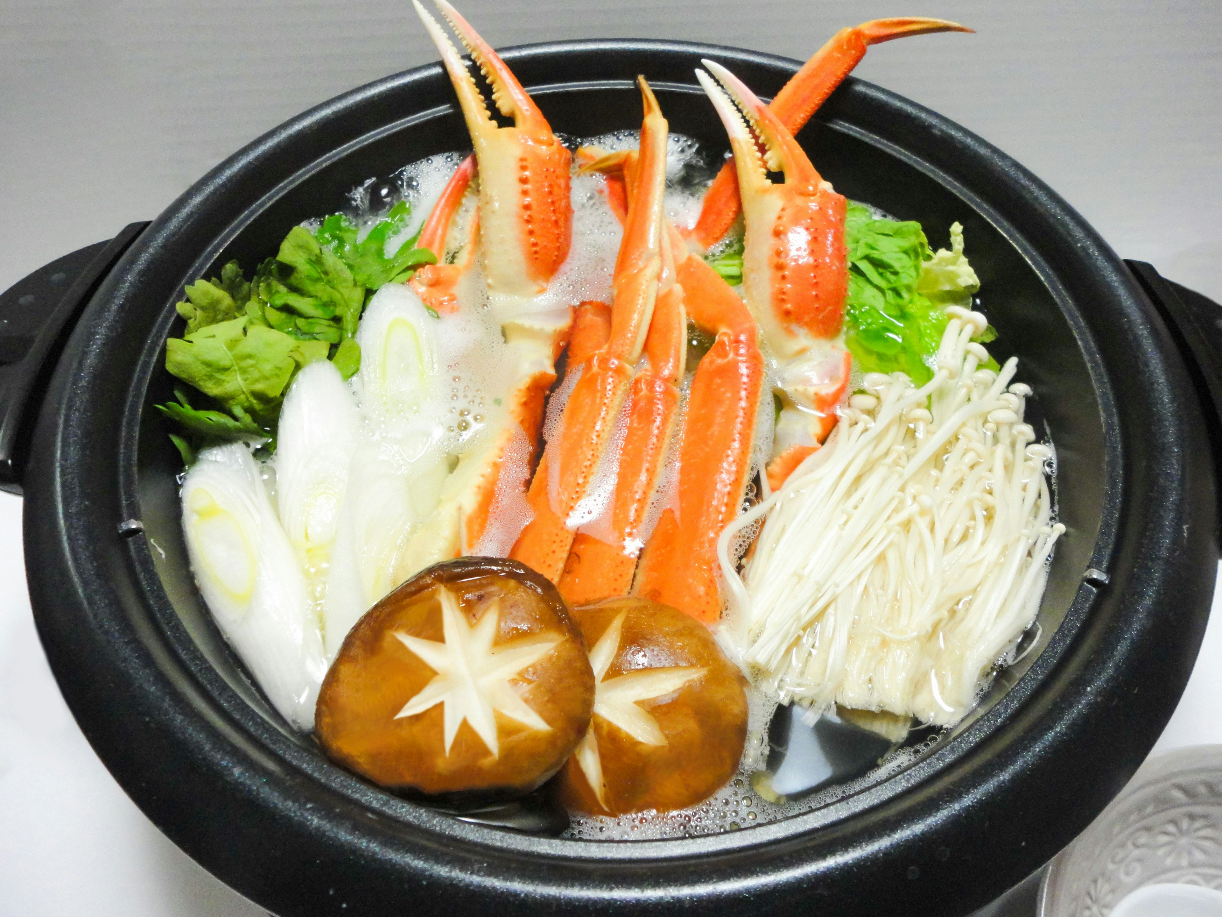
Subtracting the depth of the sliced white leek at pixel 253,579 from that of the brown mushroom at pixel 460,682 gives -2.0 inches.
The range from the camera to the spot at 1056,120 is 14.6 inches.
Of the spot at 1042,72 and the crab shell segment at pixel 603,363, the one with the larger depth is the spot at 1042,72.
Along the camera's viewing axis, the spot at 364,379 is 11.2 inches out.
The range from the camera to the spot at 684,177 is 13.3 inches.
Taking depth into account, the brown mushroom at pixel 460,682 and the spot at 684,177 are 8.2 inches apart.
